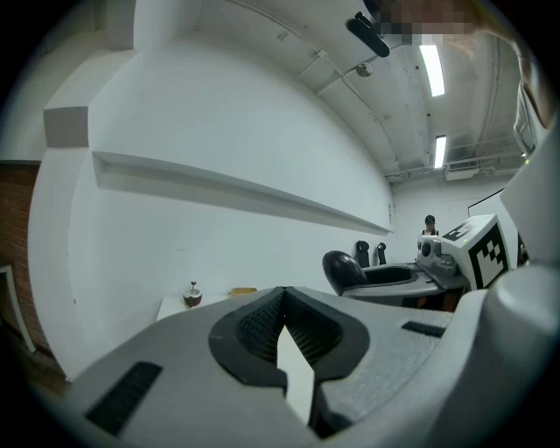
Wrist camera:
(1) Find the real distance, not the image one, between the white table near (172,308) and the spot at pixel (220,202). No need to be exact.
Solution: roughly 68 cm
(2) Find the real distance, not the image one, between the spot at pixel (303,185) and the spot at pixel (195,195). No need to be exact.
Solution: roughly 81 cm
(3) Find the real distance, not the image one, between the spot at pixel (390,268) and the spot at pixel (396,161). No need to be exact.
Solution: roughly 359 cm
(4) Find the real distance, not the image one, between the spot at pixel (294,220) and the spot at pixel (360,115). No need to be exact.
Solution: roughly 220 cm
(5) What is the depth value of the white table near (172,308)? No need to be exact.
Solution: roughly 49 cm
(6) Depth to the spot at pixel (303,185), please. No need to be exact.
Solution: roughly 107 cm
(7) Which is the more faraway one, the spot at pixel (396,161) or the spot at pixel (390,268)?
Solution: the spot at pixel (396,161)
